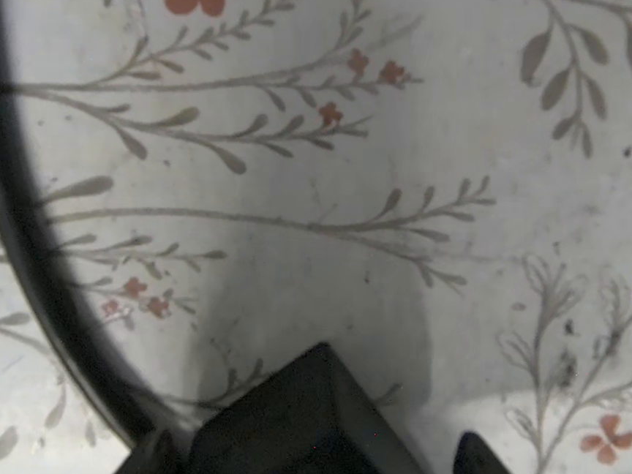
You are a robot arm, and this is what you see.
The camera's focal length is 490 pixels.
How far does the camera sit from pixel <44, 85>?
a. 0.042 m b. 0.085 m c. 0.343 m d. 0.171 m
b
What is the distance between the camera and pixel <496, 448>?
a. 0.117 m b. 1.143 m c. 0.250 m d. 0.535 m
a
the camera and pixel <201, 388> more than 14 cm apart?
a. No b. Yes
a
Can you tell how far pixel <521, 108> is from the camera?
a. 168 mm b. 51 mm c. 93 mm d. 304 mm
c
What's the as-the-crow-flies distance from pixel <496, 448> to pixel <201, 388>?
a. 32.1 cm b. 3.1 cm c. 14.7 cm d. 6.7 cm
d
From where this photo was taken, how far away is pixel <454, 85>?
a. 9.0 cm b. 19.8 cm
a
